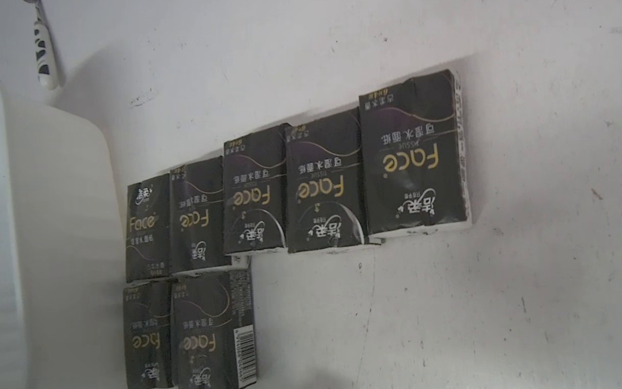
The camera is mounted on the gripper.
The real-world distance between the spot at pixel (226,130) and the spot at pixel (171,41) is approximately 0.09 meters.
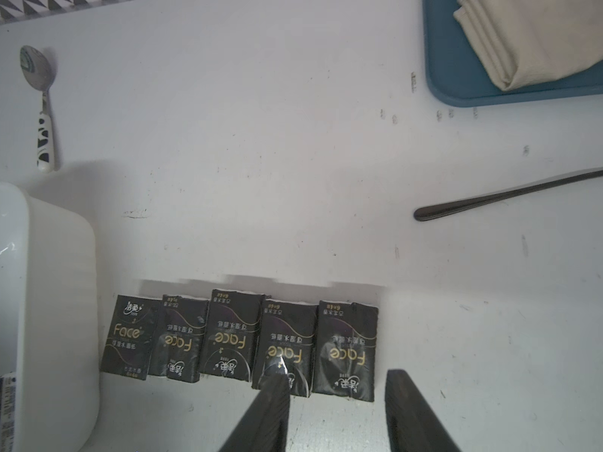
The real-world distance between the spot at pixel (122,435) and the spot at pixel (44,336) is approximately 0.10 meters.
